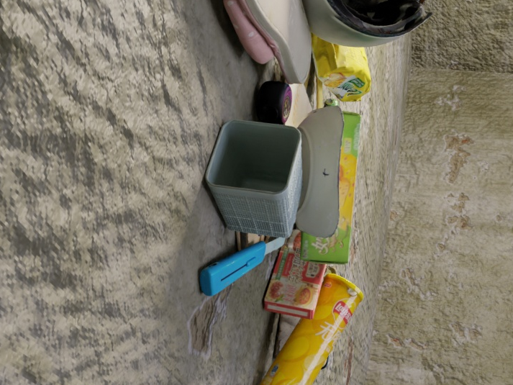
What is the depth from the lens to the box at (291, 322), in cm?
110.9
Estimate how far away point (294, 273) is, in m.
1.012
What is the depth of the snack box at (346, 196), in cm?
96.9
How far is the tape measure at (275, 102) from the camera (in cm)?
85.3
